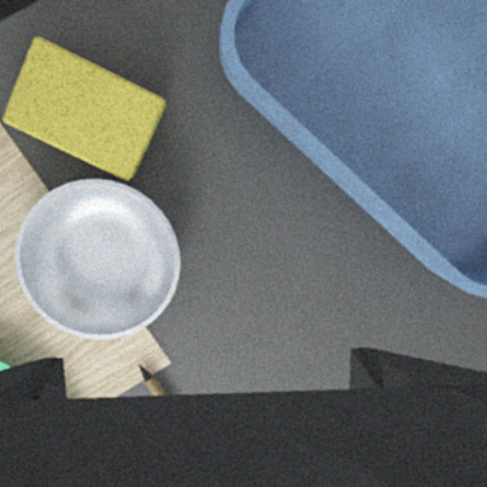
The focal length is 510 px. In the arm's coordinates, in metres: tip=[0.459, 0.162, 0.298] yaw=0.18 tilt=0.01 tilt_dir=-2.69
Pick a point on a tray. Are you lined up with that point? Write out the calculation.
Tray: pixel (409, 118)
Where the gripper would land: (206, 243)
Error right in the image ≈ 0.139 m
Error up in the image ≈ 0.083 m
Image right, in the arm's axes = (cos(yaw), sin(yaw)) = (cos(0.18), sin(0.18)) = (0.984, 0.179)
Image up, in the arm's axes = (-sin(yaw), cos(yaw)) = (-0.179, 0.984)
Move = error right × image right + error up × image up = 0.139 × (0.984, 0.179) + 0.083 × (-0.179, 0.984) = (0.122, 0.107) m
Target = tip + move = (0.459, 0.162) + (0.122, 0.107) = (0.581, 0.269) m
Length of the move = √(0.122² + 0.107²) = 0.162 m
Lined up (within 0.02 m)? 0.162 ≥ 0.02, so no
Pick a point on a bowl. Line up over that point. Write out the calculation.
Bowl: pixel (97, 259)
Where the gripper would land: (206, 243)
Error right in the image ≈ -0.079 m
Error up in the image ≈ -0.007 m
Image right, in the arm's axes = (cos(yaw), sin(yaw)) = (cos(0.18), sin(0.18)) = (0.984, 0.179)
Image up, in the arm's axes = (-sin(yaw), cos(yaw)) = (-0.179, 0.984)
Move = error right × image right + error up × image up = -0.079 × (0.984, 0.179) + (-0.007) × (-0.179, 0.984) = (-0.076, -0.021) m
Target = tip + move = (0.459, 0.162) + (-0.076, -0.021) = (0.383, 0.141) m
Length of the move = √((-0.076)² + (-0.021)²) = 0.079 m
Lined up already (within 0.02 m)? 0.079 ≥ 0.02, so no
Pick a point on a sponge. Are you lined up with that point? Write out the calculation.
Sponge: pixel (84, 109)
Where the gripper would land: (206, 243)
Error right in the image ≈ -0.074 m
Error up in the image ≈ 0.094 m
Image right, in the arm's axes = (cos(yaw), sin(yaw)) = (cos(0.18), sin(0.18)) = (0.984, 0.179)
Image up, in the arm's axes = (-sin(yaw), cos(yaw)) = (-0.179, 0.984)
Move = error right × image right + error up × image up = -0.074 × (0.984, 0.179) + 0.094 × (-0.179, 0.984) = (-0.090, 0.079) m
Target = tip + move = (0.459, 0.162) + (-0.090, 0.079) = (0.369, 0.241) m
Length of the move = √((-0.090)² + 0.079²) = 0.120 m
Lined up (within 0.02 m)? 0.120 ≥ 0.02, so no
